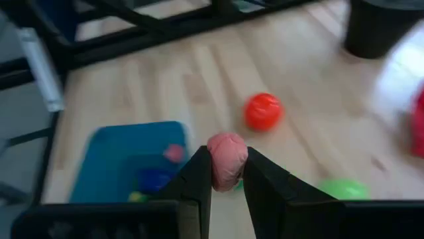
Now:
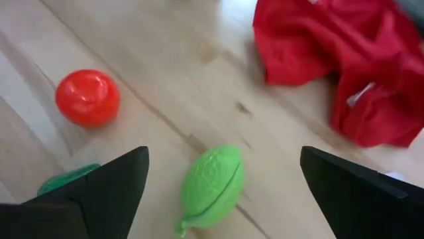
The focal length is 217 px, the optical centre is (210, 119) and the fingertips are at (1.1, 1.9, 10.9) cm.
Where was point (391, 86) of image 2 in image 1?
out of view
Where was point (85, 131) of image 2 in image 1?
[246, 131]
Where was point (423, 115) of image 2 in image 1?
out of view
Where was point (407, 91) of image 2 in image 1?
out of view
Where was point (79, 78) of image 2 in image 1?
[262, 97]
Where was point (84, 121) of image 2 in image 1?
[253, 123]
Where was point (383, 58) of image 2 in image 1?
out of view
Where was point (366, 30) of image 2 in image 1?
out of view
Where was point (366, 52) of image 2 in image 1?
out of view
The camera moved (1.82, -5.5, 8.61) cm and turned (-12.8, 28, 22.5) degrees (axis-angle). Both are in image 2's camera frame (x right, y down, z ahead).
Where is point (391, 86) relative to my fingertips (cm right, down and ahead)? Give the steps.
In image 1: out of view, so can't triangulate
Depth by eye ≈ 22.1 cm
Right of the camera ≈ 18.7 cm
Down from the camera ≈ -3.4 cm
From the fingertips = (right, down, depth) − fingertips = (18.7, -3.4, 22.1) − (1.1, 1.9, 10.9) = (17.6, -5.3, 11.2) cm
Is that point where the fingertips would close? no
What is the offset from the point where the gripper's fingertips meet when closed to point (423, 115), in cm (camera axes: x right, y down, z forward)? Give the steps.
In image 1: out of view, so can't triangulate
Depth by eye ≈ 23.4 cm
Right of the camera ≈ 23.2 cm
Down from the camera ≈ -0.4 cm
From the fingertips = (right, down, depth) − fingertips = (23.2, -0.4, 23.4) − (1.1, 1.9, 10.9) = (22.1, -2.3, 12.5) cm
Is that point where the fingertips would close? no
